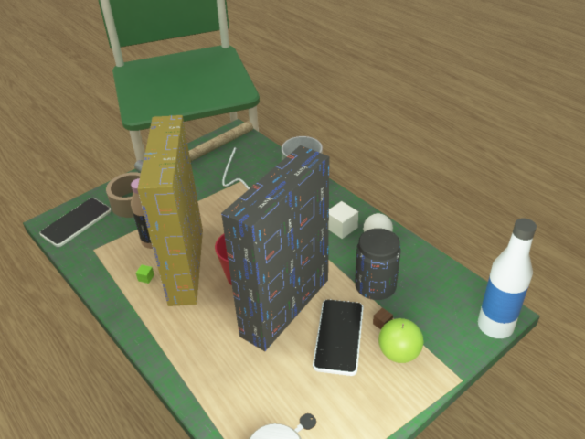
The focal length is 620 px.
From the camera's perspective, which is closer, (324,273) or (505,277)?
(505,277)

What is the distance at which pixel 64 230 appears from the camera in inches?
49.81

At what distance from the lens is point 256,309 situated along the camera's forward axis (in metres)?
0.966

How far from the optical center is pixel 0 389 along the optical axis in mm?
1712

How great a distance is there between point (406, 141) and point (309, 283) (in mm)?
1577

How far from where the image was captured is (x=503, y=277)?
953 millimetres

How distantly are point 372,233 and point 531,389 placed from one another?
2.919 feet

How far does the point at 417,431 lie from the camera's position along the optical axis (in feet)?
3.056

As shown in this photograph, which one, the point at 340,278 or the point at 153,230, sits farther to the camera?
the point at 340,278

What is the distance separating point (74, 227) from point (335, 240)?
0.541m

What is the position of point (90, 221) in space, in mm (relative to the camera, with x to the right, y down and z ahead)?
(-425, 5, 1282)

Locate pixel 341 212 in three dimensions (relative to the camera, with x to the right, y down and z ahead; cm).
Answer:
(9.7, -1.4, 122.0)

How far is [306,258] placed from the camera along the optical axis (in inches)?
40.55

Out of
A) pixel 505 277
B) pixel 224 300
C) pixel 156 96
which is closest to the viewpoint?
pixel 505 277

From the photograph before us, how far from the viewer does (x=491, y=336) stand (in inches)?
41.03

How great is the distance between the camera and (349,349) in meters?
1.022

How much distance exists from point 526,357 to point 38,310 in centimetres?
147.2
